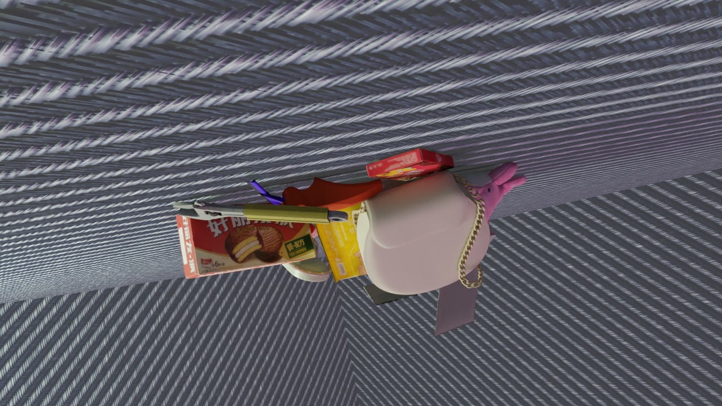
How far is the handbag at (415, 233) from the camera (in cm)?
84.9
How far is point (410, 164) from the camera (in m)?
0.776
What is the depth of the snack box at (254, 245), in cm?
92.7
